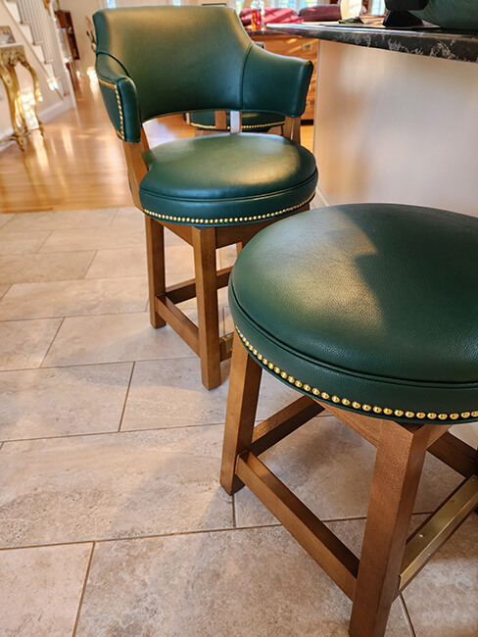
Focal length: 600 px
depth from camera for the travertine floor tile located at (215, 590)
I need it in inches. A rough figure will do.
48 in
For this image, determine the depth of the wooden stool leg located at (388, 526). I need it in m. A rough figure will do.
0.98 m
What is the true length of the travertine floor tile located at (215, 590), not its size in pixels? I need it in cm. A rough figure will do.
63 cm
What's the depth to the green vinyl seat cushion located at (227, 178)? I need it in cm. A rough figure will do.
139 cm
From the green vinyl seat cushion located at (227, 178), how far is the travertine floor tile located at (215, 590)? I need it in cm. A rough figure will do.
89 cm
